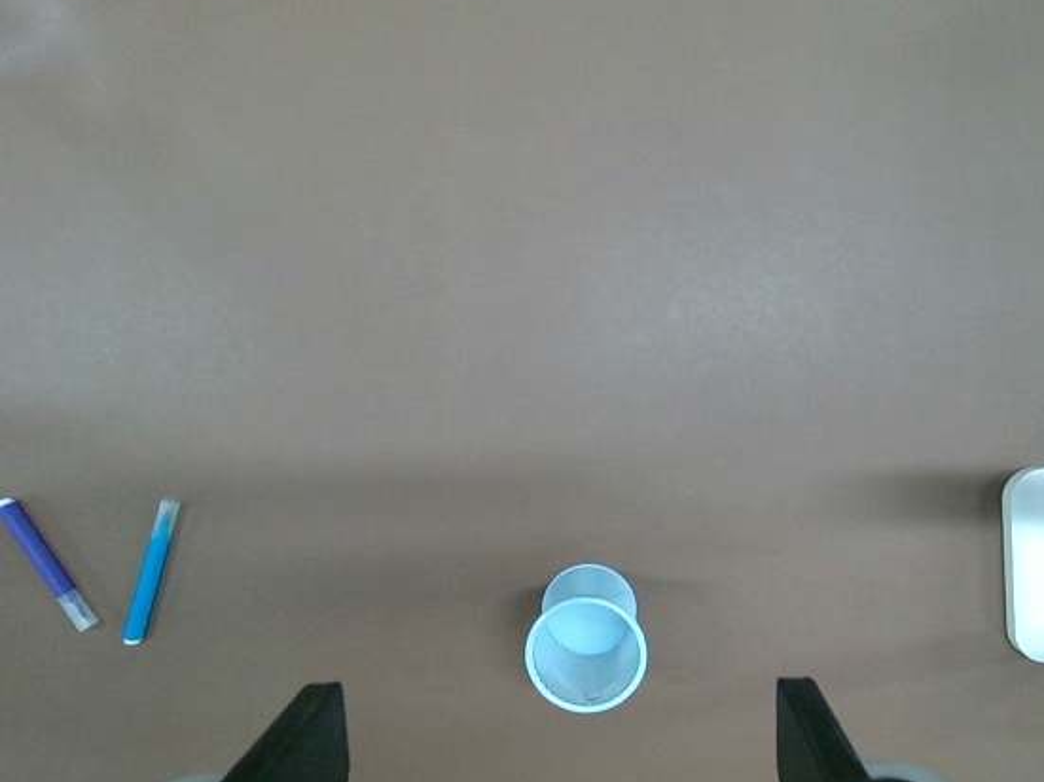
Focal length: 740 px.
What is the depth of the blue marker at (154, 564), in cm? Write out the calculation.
Actual span ≈ 13.3 cm
Edges: (132, 644), (172, 500)
Span in pixels = √((172 - 132)² + (644 - 500)²) = 149 px
Distance = focal length · actual span / span in pixels = 740 · 13.3 / 149 = 66.1 cm
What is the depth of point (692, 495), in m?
0.63
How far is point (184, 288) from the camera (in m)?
0.62
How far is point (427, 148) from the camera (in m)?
0.61
